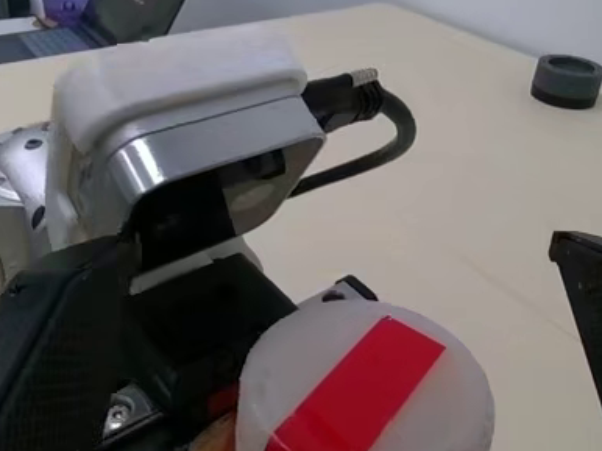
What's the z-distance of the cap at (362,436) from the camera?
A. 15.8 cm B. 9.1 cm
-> B.
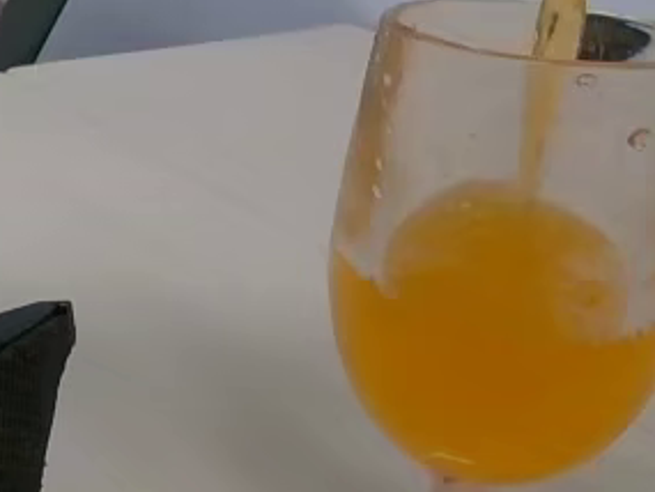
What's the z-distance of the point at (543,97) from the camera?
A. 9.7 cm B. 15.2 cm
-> B.
